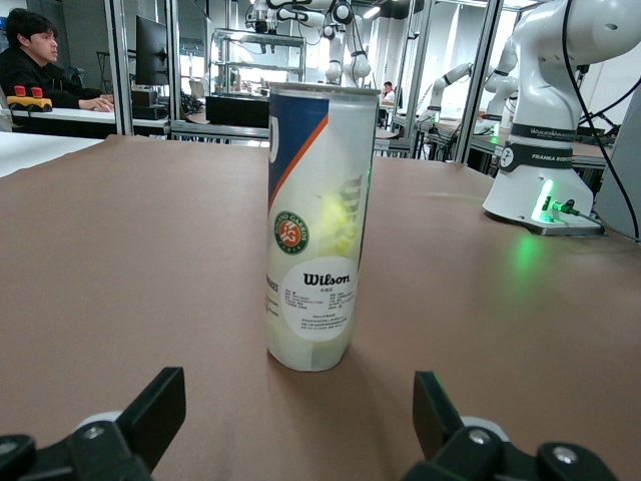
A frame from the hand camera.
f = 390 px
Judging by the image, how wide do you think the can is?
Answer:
6.9cm.
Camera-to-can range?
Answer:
26.0cm.
